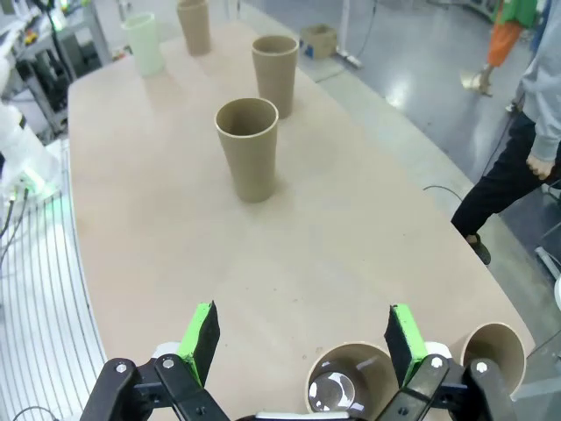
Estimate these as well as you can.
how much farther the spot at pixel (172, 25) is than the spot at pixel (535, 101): 223.4 centimetres
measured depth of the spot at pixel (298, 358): 40.5 centimetres
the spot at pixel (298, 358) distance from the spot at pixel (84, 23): 240.0 centimetres
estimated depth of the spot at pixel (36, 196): 71.9 centimetres
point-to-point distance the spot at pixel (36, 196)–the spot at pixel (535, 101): 145.3 centimetres
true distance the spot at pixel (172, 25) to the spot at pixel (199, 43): 285.8 centimetres
